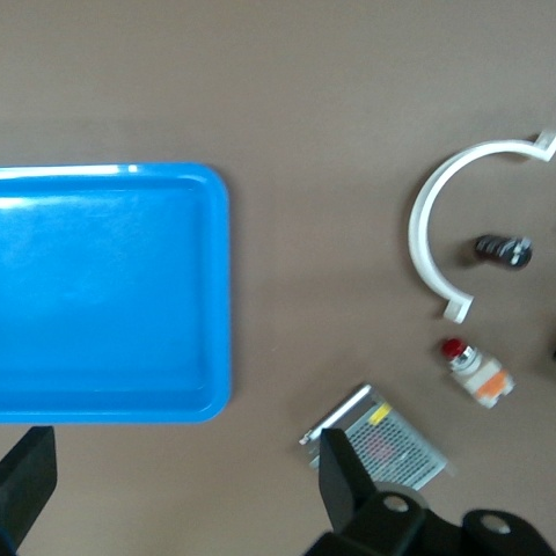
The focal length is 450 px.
[INFO] alignment offset from the gripper's centerline to the blue tray at (x=64, y=290): left by 15cm; up by 3cm
[INFO] depth to the blue tray at (x=64, y=290): 47cm
